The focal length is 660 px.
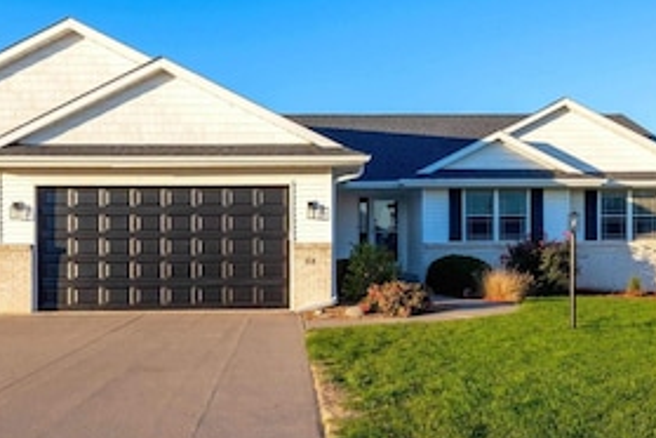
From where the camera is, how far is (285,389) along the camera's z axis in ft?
23.5

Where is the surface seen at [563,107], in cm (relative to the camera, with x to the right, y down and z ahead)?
(699, -335, 1993)

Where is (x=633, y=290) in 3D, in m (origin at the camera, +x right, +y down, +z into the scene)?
(8.12, 1.90, 17.86)

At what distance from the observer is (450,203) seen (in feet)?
60.8

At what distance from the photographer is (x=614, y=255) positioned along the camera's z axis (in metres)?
19.1

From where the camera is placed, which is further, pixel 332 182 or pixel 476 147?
pixel 476 147

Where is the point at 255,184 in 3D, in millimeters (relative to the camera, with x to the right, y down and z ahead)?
(-1603, -747, 14281)

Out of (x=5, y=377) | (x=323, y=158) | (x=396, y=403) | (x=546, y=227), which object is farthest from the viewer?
(x=546, y=227)

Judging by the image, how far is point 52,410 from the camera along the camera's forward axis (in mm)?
6341

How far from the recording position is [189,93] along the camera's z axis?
48.3 feet

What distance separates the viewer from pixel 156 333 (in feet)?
36.3

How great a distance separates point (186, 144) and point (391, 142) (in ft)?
28.8

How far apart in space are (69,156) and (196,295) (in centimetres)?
393

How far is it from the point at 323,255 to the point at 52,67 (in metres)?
8.32

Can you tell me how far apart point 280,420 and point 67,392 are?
104 inches

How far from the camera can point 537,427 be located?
544cm

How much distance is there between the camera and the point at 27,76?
628 inches

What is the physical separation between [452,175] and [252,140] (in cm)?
647

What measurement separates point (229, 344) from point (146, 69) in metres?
7.38

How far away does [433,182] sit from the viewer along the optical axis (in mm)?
18212

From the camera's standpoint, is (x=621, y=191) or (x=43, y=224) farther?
(x=621, y=191)

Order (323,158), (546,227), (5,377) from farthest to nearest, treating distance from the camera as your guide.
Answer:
(546,227) → (323,158) → (5,377)

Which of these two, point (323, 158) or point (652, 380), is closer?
point (652, 380)
